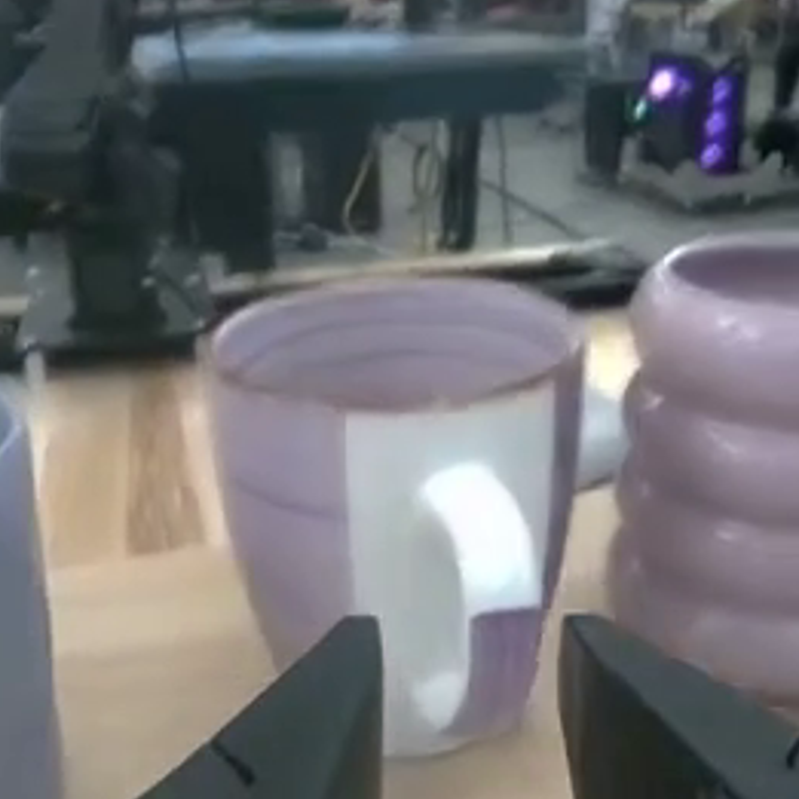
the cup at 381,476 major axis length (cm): 11.7
